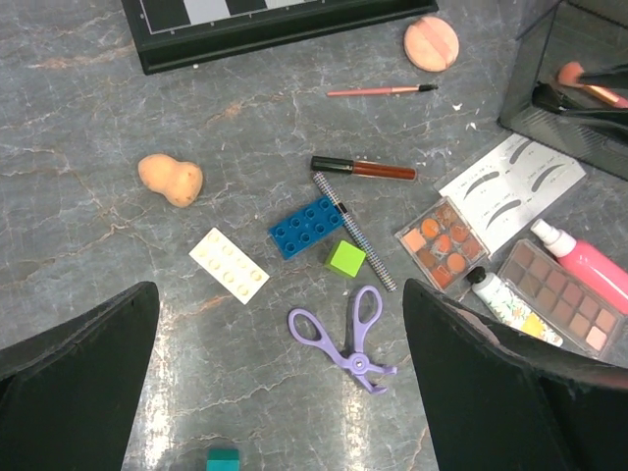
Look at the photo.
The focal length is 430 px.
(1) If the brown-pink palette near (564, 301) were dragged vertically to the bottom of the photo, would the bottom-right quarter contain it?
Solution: Yes
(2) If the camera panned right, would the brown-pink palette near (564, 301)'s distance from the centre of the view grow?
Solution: No
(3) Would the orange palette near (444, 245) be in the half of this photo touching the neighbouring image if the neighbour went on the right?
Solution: Yes
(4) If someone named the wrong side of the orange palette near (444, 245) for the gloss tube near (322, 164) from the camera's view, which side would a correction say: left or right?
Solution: Left
